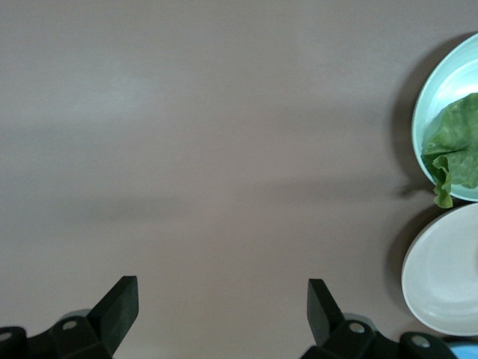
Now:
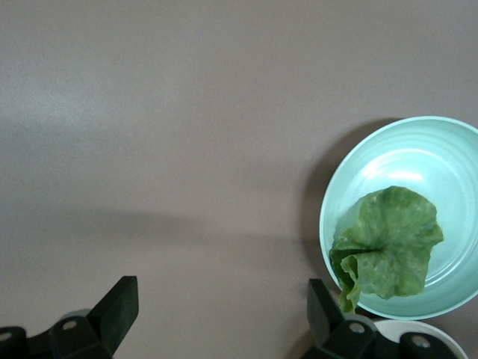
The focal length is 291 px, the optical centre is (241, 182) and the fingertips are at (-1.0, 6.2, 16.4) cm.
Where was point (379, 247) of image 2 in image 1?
[462, 147]
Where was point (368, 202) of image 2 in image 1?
[450, 111]
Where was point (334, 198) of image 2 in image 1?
[421, 112]
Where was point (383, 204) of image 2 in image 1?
[464, 110]
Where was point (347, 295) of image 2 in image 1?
[442, 186]
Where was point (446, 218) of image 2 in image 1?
out of view
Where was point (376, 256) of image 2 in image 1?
[462, 154]
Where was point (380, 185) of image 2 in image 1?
[460, 95]
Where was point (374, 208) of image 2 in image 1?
[456, 115]
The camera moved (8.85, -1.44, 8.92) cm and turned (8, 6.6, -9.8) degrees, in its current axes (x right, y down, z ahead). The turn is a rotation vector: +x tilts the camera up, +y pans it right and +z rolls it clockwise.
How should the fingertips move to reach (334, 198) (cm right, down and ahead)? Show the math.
Same point in image 1: (421, 112)
Lens distortion: too large to triangulate
Depth ≈ 27.7 cm
Right of the camera = (x - centre x) · depth / focal length = (334 - 241) · 27.7 / 291 = 8.9 cm
Down from the camera = (y - centre y) · depth / focal length = (198 - 182) · 27.7 / 291 = 1.5 cm
From the fingertips = (right, down, depth) - fingertips = (8.9, 1.5, 27.7) - (-1.0, 6.2, 16.4) = (9.9, -4.7, 11.3) cm
Is that point where the fingertips would close? no
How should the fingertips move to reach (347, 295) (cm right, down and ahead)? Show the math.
Same point in image 1: (442, 186)
Lens distortion: small
With the camera's turn undone = (442, 186) rotated by (-8, -6.6, 9.8) degrees = (393, 255)
Disparity in x = 393 - 347 = 46 px
Pixels from centre = 393 - 241 = 152 px
Depth = (focal length · move right - pixels from centre · move ahead) / disparity = (291 · 8.85 - 152 · 8.92) / 46 = (2575.35 - 1355.84) / 46 = 1219.51 / 46 = 26.5 cm
Right of the camera ≈ 9.8 cm
Down from the camera ≈ 10.4 cm
From the fingertips = (right, down, depth) - fingertips = (9.8, 10.4, 26.5) - (-1.0, 6.2, 16.4) = (10.8, 4.2, 10.1) cm
Is that point where the fingertips would close? no
